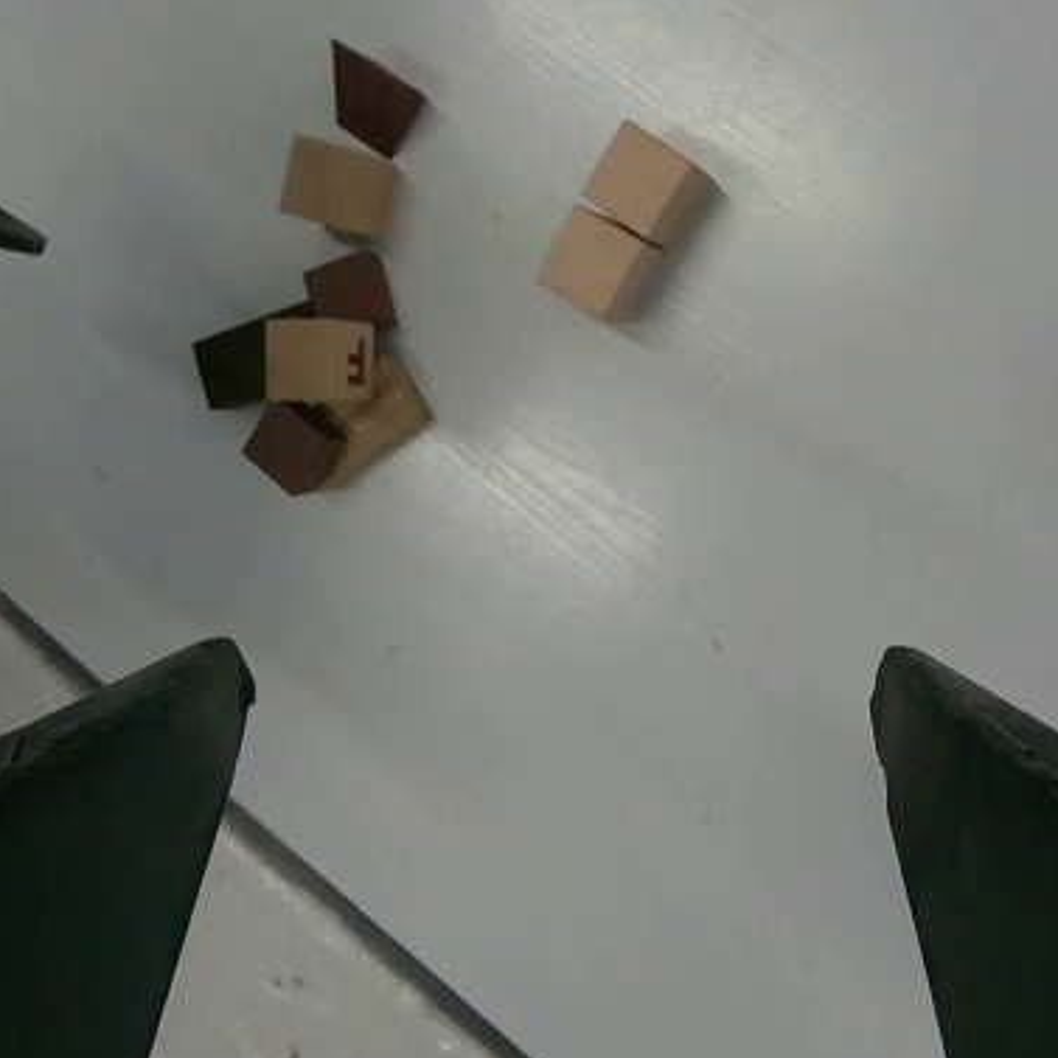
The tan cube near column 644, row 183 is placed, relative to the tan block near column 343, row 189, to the right in this shot.
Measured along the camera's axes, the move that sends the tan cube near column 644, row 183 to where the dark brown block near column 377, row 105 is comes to 4 inches left, 2 inches up and 2 inches forward.
